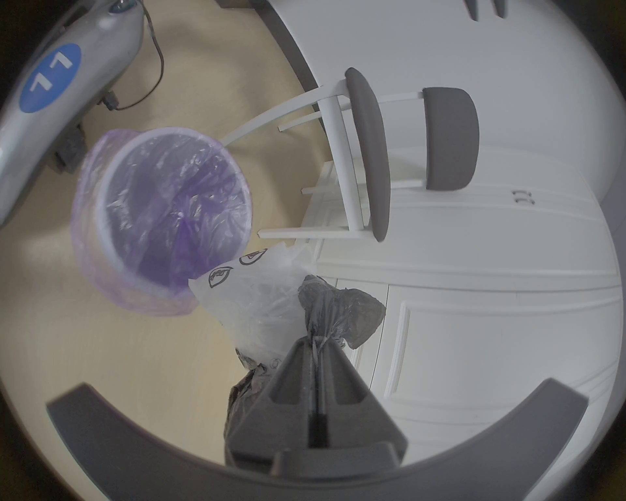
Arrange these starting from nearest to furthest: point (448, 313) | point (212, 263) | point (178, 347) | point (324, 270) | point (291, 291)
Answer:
point (291, 291) → point (212, 263) → point (178, 347) → point (448, 313) → point (324, 270)

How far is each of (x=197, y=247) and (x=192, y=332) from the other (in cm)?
32.3

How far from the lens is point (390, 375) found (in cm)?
39.6

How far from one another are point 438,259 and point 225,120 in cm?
85.4

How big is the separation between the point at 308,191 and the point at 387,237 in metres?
0.461

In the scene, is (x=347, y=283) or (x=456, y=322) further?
(x=347, y=283)

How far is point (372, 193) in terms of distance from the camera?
0.335 metres

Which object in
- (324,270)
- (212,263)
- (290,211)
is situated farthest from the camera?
(290,211)

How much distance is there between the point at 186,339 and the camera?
0.372 m

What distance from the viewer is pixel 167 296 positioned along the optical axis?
0.171 meters

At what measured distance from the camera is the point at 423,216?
23.12 inches

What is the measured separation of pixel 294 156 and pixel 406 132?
0.747 meters

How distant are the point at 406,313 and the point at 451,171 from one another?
0.554 meters

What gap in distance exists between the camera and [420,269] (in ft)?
1.667

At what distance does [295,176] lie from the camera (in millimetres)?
819

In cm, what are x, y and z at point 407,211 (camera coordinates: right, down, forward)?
(38.4, -16.1, 62.7)

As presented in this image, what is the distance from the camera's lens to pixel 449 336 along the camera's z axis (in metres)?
0.378

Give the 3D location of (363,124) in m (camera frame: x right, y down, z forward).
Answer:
(0.089, -0.224, 0.251)

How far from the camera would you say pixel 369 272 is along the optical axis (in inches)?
22.86

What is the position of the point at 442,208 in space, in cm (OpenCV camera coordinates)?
(51.4, -16.8, 56.5)

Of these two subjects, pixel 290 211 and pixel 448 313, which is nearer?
pixel 448 313

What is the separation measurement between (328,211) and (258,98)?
1.958 ft

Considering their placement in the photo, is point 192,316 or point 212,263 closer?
point 212,263
